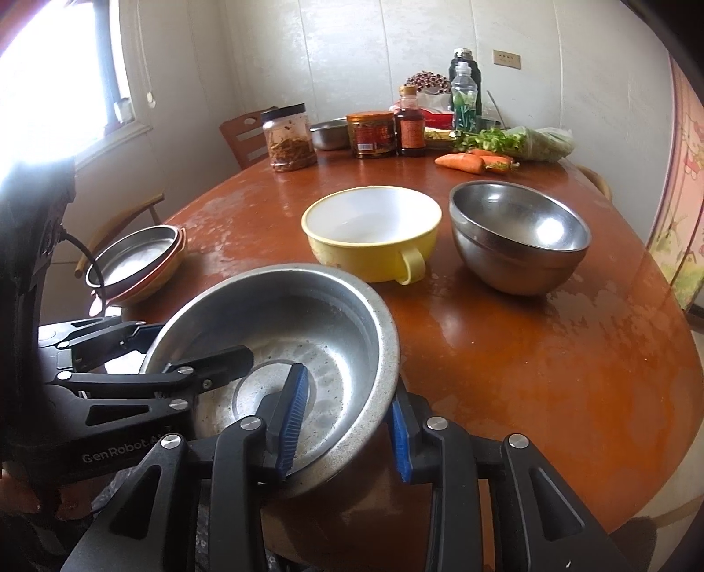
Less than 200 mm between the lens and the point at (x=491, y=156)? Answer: No.
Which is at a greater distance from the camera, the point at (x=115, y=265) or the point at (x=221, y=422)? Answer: The point at (x=115, y=265).
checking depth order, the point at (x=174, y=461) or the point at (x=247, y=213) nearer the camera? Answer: The point at (x=174, y=461).
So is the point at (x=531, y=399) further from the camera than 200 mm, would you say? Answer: No.
